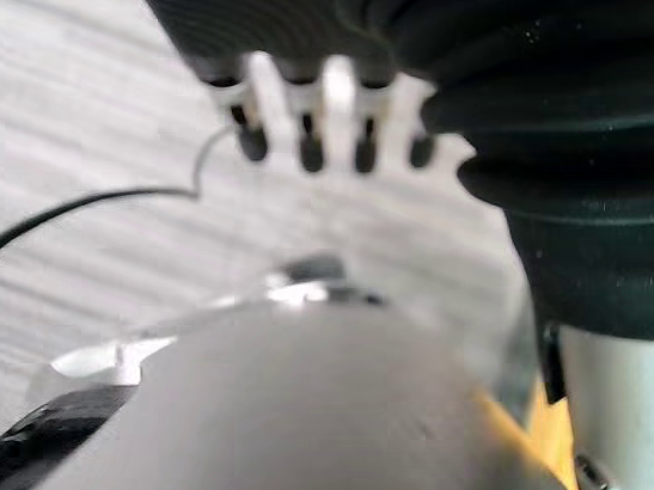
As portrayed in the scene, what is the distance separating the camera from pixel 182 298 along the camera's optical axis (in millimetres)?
553

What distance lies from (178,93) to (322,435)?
63.7cm

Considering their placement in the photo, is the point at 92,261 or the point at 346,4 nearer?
the point at 346,4

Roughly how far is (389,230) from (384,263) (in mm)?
59

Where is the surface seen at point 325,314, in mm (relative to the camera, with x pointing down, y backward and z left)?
(32, -167, 1)

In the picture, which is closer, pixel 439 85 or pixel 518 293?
pixel 439 85

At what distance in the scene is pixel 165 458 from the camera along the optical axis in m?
0.090

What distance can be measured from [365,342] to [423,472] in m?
0.067

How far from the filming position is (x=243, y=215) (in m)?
0.582

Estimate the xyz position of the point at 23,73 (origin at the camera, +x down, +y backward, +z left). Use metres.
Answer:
(-0.274, -0.559, 0.486)

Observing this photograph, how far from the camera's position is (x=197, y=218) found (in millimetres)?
571

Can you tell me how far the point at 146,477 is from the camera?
0.279 ft

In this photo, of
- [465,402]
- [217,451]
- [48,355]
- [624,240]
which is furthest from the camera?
[48,355]

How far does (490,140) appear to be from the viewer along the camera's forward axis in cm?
7.1

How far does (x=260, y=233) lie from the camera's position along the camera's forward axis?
58.3cm

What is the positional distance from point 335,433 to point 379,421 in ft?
0.042

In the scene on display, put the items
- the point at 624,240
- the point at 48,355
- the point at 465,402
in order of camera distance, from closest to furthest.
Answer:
the point at 624,240 < the point at 465,402 < the point at 48,355

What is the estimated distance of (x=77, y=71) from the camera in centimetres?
57.3

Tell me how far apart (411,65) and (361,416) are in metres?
0.086

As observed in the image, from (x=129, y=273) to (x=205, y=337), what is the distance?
0.475 metres

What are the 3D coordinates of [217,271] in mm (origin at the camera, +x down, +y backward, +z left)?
(42, -565, 174)

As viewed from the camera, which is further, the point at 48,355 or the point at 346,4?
the point at 48,355

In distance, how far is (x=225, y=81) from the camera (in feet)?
0.397
